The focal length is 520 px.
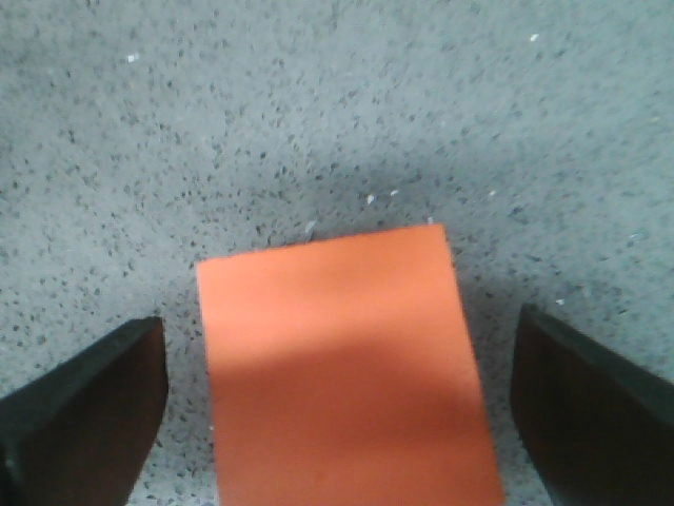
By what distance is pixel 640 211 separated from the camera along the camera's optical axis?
0.632ft

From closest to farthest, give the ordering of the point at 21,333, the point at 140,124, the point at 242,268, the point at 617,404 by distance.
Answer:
1. the point at 617,404
2. the point at 242,268
3. the point at 21,333
4. the point at 140,124

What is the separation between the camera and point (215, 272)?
0.12 m

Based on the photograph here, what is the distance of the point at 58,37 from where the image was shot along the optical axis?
0.656ft

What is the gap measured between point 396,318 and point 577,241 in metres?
0.10

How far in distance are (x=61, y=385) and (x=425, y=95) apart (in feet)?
0.54

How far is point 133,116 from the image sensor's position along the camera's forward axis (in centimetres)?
19.2

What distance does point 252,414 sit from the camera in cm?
10.9

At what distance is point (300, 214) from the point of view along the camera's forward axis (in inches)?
7.28

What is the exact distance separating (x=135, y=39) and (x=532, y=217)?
165mm

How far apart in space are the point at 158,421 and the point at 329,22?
0.17 meters

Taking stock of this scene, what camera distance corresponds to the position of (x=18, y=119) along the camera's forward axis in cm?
18.9

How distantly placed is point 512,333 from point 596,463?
0.10 m

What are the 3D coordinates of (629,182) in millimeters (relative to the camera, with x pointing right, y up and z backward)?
(109, 17, -196)

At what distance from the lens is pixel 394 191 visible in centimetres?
18.9

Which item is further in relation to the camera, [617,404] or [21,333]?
[21,333]

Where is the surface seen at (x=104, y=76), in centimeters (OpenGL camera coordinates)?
(-8.8, 5.8, -19.6)

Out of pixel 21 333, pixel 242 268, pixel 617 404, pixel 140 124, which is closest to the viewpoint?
pixel 617 404

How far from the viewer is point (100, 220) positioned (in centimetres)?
18.0

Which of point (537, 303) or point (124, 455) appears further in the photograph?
point (537, 303)

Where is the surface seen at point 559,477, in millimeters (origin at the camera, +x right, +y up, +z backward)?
(38, -42, -89)

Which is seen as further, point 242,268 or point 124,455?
point 242,268

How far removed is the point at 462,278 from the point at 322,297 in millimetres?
80
